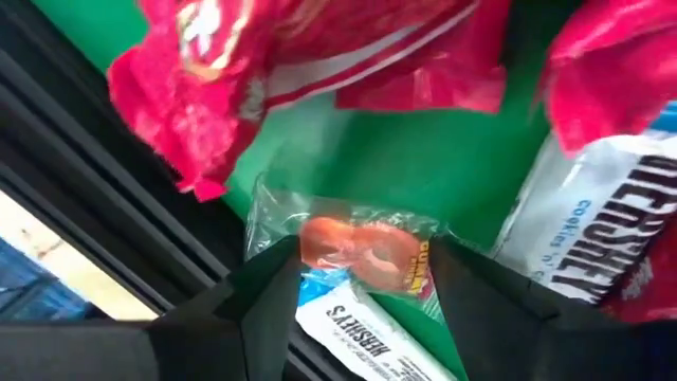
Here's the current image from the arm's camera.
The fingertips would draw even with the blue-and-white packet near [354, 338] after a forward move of 1.3 centimetres.
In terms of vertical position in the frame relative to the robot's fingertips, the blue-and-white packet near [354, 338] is further down.
